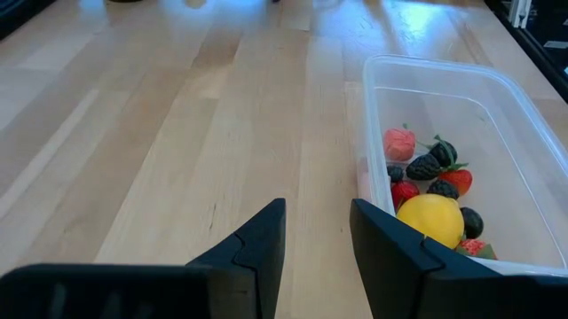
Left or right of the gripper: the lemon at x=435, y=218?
Right
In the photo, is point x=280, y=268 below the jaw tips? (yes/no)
Yes
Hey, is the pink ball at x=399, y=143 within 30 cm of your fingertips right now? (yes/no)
Yes
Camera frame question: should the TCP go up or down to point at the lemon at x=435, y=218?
Down
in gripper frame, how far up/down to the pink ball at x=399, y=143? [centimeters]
Down 2.4 cm
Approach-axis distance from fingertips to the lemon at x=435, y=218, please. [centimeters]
9.4 cm
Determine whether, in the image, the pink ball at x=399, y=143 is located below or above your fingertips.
Above
